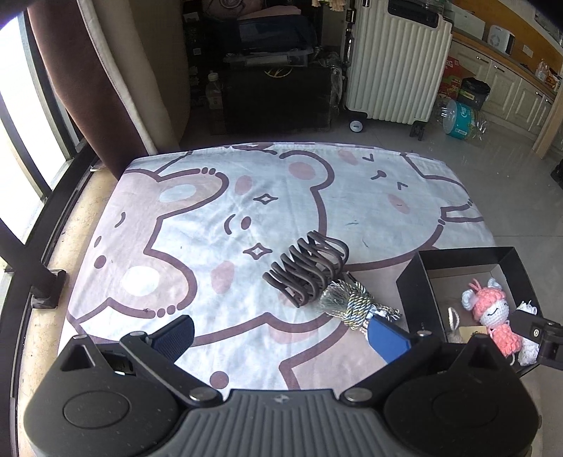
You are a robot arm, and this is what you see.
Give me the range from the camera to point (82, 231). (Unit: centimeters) The depth is 45.1 centimeters.
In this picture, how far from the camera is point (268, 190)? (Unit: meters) Depth: 0.414 meters.
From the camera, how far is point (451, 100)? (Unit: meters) 0.842 meters from the camera.
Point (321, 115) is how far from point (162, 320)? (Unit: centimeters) 77.7 centimeters or so.
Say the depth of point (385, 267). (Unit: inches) 13.1 inches from the camera.
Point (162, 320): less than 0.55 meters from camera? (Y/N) Y
